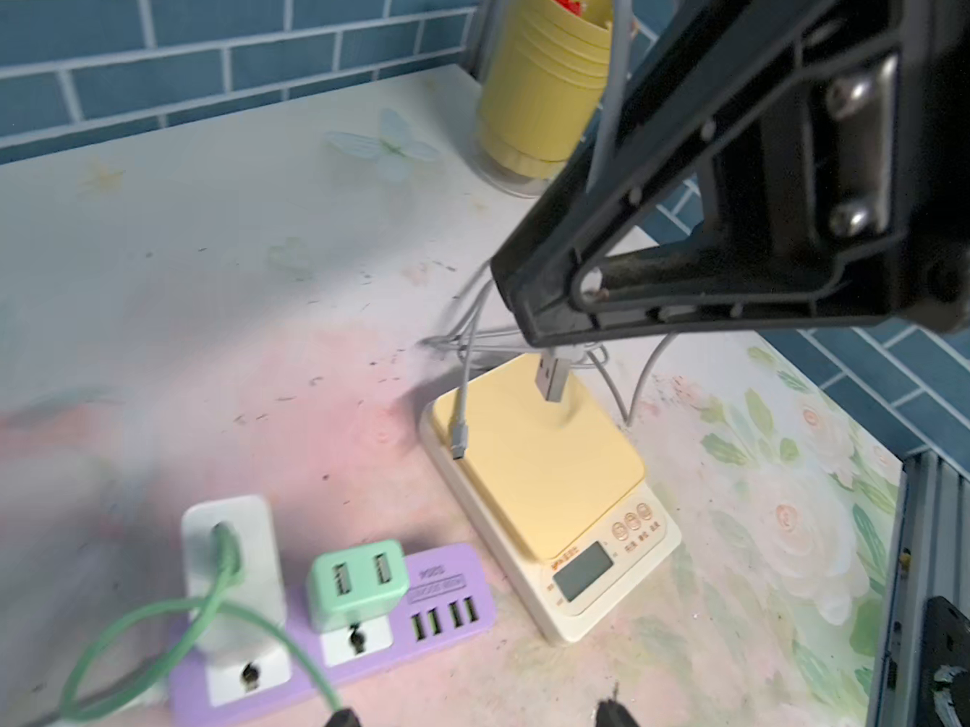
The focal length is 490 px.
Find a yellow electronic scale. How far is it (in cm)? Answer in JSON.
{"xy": [548, 481], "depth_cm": 31.9}
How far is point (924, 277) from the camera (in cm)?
8.3
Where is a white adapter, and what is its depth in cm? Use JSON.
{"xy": [230, 644], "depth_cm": 18.6}
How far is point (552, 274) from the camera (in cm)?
10.0
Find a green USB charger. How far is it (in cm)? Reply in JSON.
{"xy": [356, 587], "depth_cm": 20.9}
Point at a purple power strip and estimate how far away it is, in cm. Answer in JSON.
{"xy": [447, 574], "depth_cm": 27.0}
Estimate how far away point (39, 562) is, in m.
0.23
